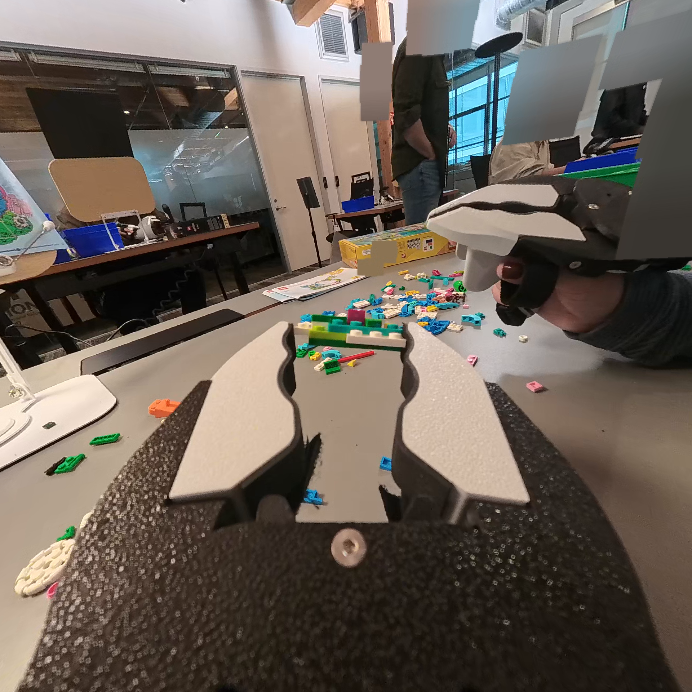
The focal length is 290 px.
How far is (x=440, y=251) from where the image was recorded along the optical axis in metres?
0.722

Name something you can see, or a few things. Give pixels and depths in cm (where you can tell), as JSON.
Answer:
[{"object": "yellow box", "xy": [393, 247]}, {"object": "flat booklet", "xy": [310, 286], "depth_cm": 63.5}]

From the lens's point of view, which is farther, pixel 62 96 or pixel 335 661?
pixel 62 96

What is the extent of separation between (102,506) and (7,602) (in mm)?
201

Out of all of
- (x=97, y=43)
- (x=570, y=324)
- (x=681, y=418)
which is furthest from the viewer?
(x=97, y=43)

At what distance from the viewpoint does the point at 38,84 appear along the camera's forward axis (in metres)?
2.574

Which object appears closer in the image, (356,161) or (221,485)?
(221,485)

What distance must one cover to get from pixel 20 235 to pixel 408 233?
0.669m

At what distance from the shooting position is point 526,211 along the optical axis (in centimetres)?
19.8

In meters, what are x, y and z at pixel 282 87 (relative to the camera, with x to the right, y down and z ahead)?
(-0.832, -3.381, 3.796)

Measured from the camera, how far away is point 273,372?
95mm

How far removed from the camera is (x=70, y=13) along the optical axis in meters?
2.491

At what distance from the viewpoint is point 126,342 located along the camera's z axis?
0.530 m

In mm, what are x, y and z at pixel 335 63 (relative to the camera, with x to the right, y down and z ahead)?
(-151, -3997, 4115)

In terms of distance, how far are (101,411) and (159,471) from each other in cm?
34.5

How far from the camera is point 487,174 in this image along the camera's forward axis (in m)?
2.071

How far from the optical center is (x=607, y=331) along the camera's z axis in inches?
8.83

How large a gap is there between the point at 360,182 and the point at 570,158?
2.159 meters
